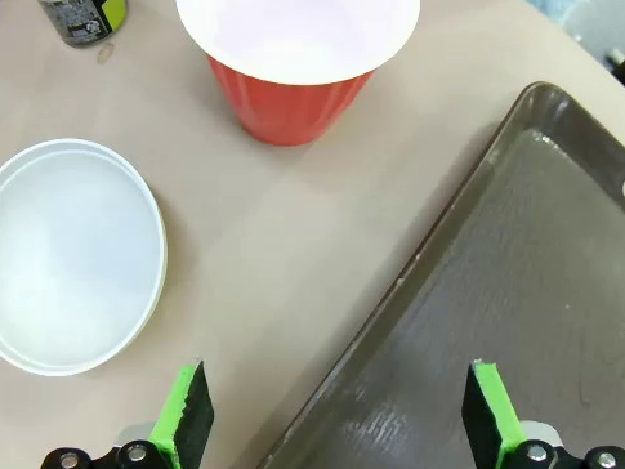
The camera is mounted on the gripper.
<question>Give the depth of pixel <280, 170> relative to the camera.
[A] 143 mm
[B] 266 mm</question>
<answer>[B]</answer>
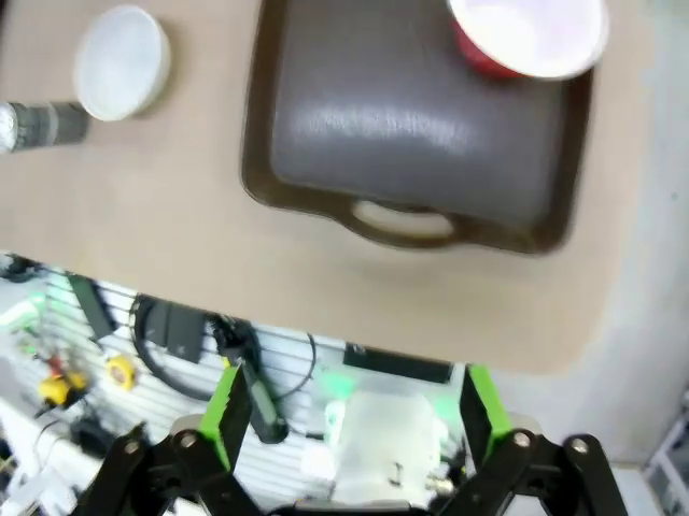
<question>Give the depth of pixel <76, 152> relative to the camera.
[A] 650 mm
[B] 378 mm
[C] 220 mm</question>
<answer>[B]</answer>
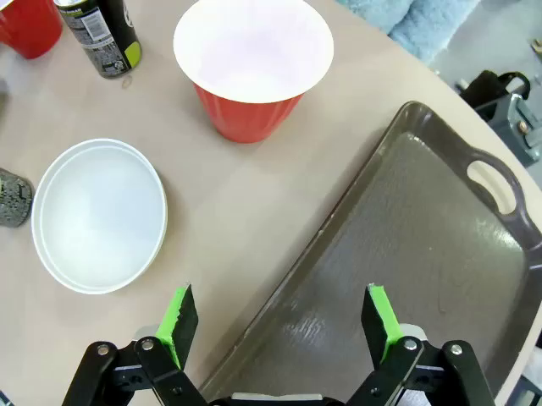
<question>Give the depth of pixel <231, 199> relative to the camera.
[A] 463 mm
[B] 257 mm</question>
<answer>[B]</answer>
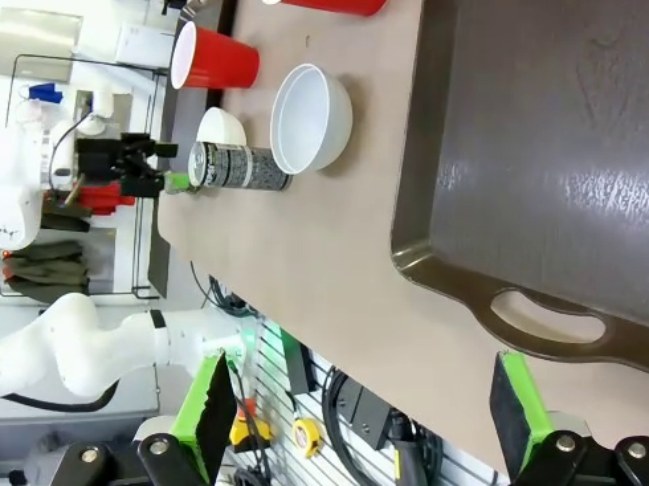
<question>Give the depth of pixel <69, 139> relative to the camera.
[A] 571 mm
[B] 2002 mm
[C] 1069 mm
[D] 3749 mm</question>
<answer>[A]</answer>
